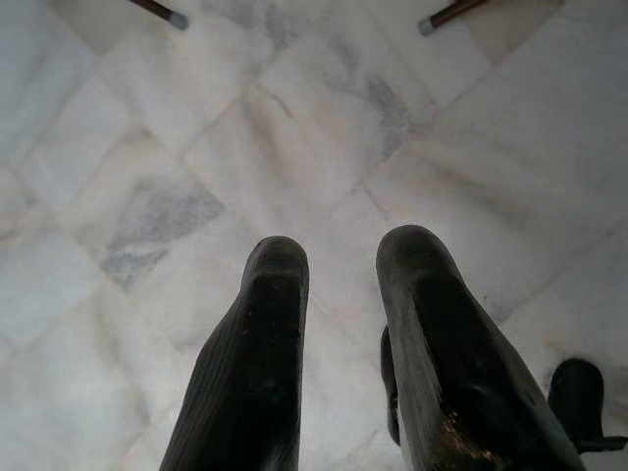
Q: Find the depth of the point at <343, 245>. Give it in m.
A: That's 0.697 m.
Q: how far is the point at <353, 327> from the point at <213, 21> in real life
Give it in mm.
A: It comes to 642 mm.
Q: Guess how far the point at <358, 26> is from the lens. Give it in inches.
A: That's 28.6 in.
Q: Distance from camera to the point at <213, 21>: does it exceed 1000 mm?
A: Nope
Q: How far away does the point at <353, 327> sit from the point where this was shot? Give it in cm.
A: 68.3 cm from the camera.
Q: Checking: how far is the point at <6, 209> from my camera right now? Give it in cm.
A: Roughly 82.4 cm.
